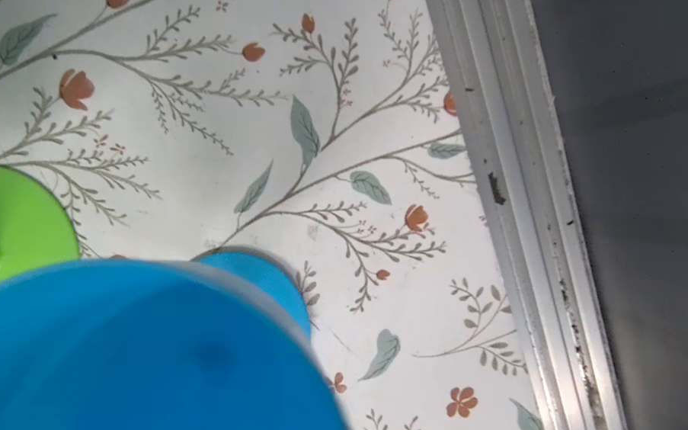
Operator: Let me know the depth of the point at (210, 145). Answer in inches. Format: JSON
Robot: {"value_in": 9.6}
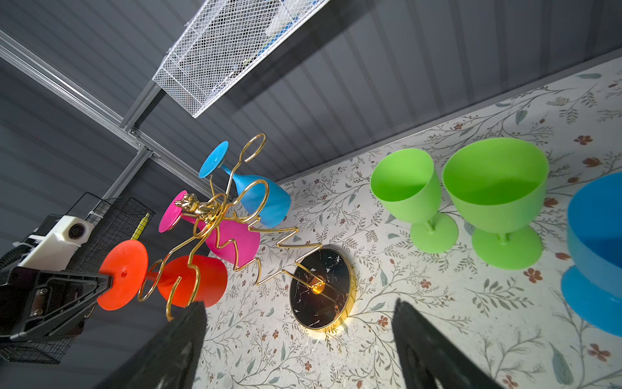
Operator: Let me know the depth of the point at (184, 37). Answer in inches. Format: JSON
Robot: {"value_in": 18.7}
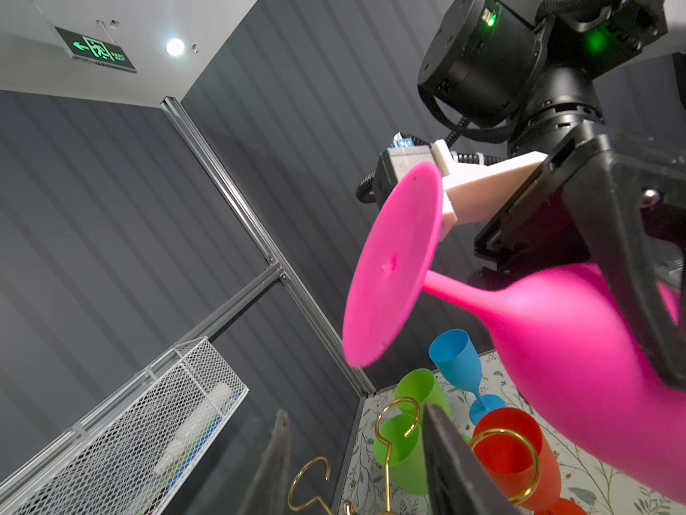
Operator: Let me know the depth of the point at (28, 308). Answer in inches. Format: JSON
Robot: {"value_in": 15.8}
